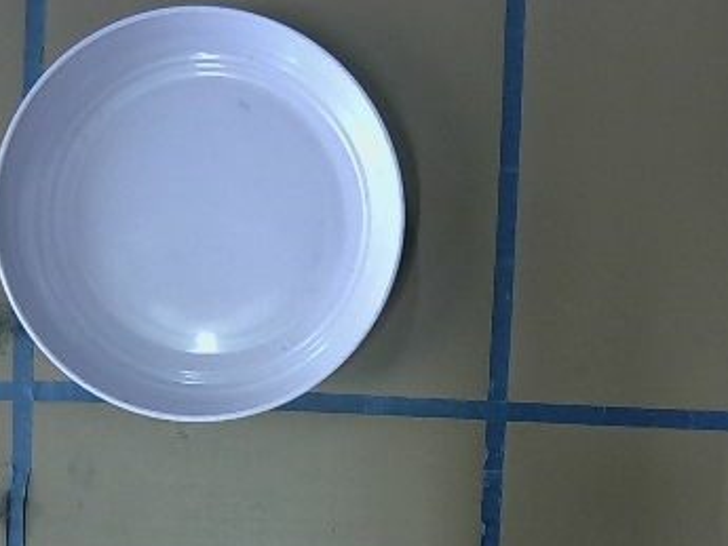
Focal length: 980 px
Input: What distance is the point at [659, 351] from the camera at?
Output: The point at [659, 351] sits about 0.482m away.
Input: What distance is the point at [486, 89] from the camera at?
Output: The point at [486, 89] sits about 0.491m away.
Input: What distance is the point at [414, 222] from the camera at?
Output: The point at [414, 222] sits about 0.491m away.
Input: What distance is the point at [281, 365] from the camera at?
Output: The point at [281, 365] sits about 0.481m away.
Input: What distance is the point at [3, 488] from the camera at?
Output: The point at [3, 488] sits about 0.497m away.
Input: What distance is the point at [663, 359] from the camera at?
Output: The point at [663, 359] sits about 0.482m away.
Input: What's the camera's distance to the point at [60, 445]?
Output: Maybe 0.496m.
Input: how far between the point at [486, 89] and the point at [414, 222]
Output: ~0.075m
